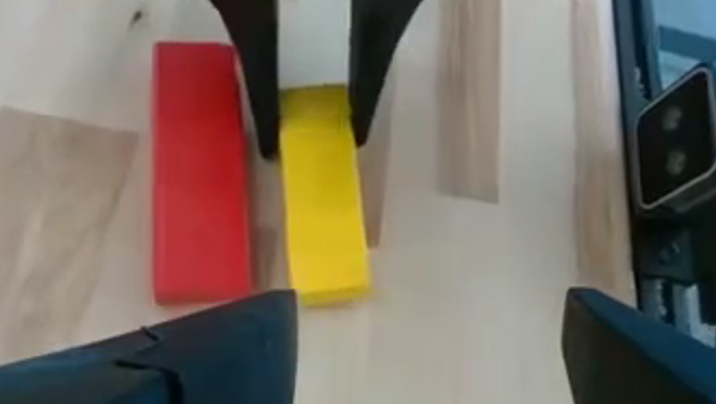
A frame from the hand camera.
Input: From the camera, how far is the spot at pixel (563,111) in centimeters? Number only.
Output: 28.9
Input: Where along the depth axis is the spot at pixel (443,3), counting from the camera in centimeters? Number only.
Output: 29.9
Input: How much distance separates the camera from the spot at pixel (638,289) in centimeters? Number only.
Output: 26.1
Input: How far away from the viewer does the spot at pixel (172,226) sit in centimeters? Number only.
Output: 22.3
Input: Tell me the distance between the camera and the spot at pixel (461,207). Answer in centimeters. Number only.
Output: 26.0
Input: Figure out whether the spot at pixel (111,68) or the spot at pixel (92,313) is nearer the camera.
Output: spot at pixel (92,313)
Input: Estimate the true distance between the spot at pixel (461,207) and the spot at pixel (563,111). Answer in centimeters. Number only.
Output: 6.8
